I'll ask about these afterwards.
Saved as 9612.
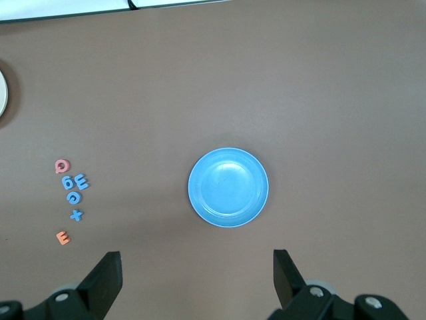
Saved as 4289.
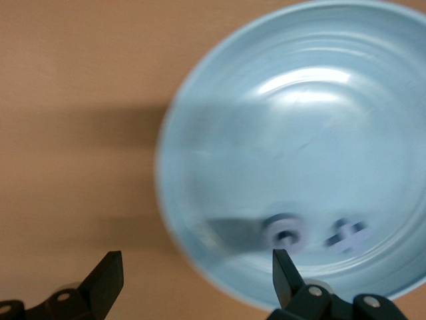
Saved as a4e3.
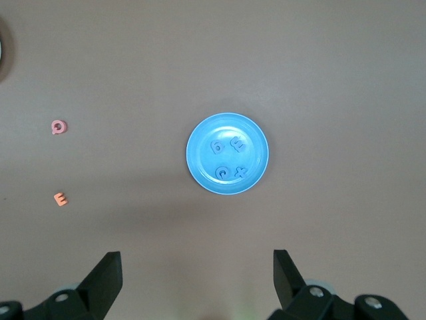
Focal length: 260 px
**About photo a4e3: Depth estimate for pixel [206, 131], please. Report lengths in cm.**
62.8

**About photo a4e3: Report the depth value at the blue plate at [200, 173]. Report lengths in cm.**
63.6

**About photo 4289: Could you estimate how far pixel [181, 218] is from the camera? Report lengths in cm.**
17.6

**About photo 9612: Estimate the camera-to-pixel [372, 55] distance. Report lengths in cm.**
63.9

